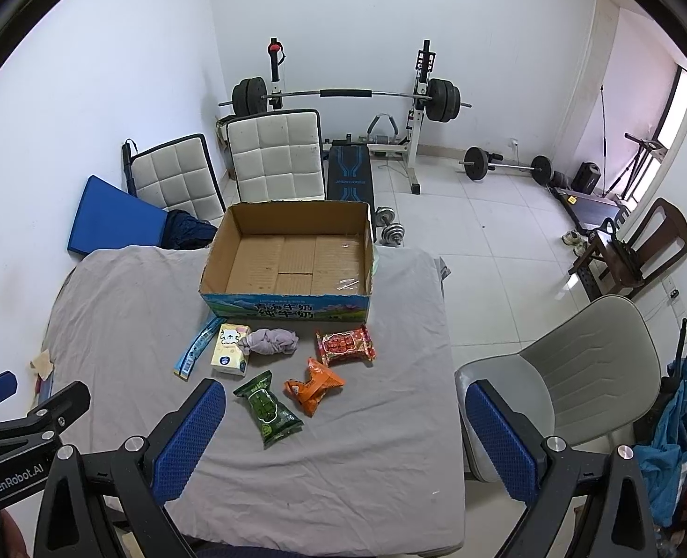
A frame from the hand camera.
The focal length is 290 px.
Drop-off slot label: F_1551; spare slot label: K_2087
Let me know the depth of the spot at pixel 579,165. -> 6.1 feet
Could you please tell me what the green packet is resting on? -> The green packet is resting on the table covered with a grey cloth.
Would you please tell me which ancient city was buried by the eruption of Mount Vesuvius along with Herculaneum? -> Pompeii
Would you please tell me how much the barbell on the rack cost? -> I'm sorry, but the photo doesn't show what the barbell cost, so I can't tell.
What's the distance from my viewpoint to the floor tiles at 563,290? -> 4.6 feet
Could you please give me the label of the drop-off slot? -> The drop-off slot label is F_1551.
Find the distance between the spot at pixel 436,125 and the camera. -> 6.3 feet
The spot at pixel 269,415 from the floor tiles at 563,290, distance? -> 5.9 feet
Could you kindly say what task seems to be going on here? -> It looks like a robot with two arms is getting ready to handle the small items, perhaps to pack them into the open box.
